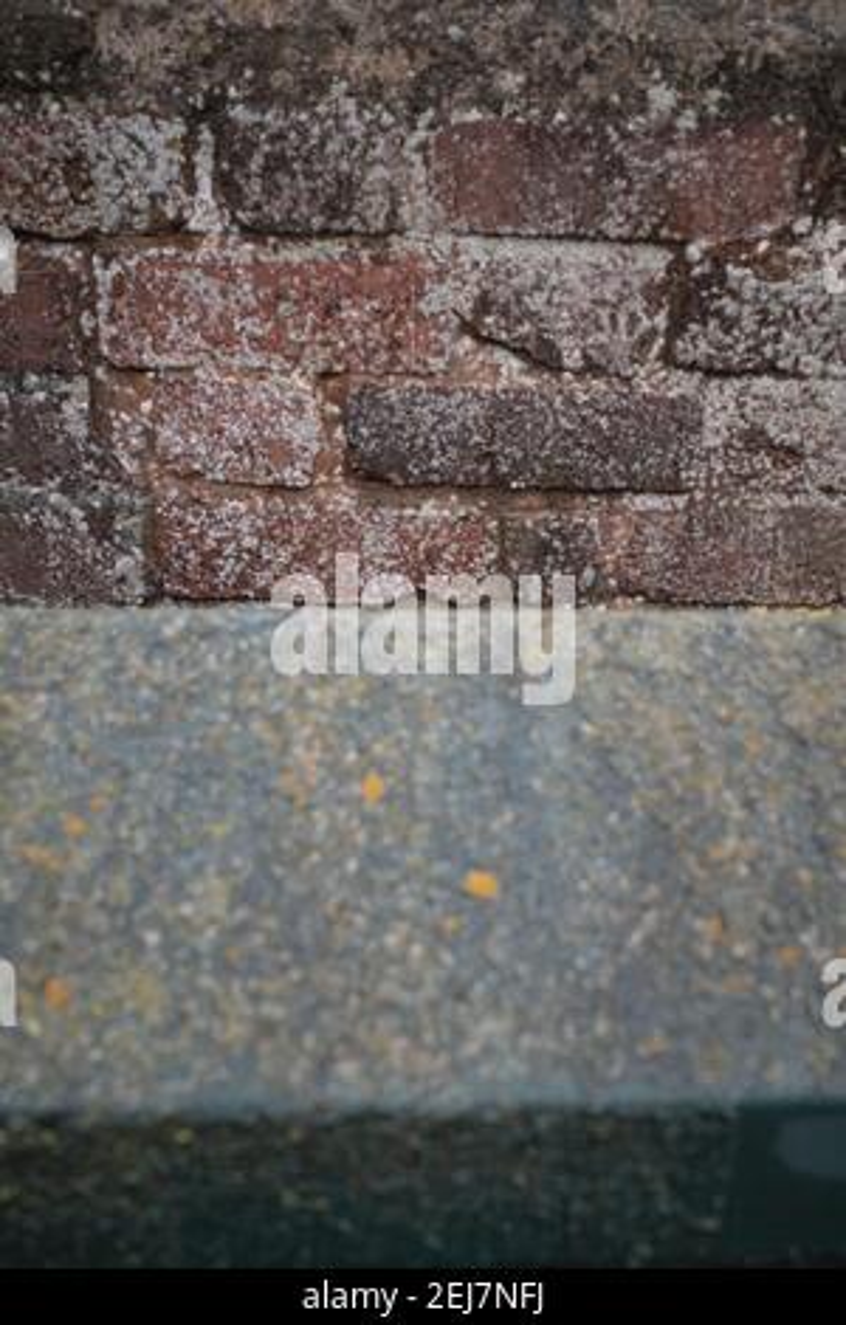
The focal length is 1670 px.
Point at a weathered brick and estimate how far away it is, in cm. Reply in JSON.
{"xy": [618, 179], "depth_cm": 98.1}
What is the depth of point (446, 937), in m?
0.608
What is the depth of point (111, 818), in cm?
62.5
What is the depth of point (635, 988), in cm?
60.4
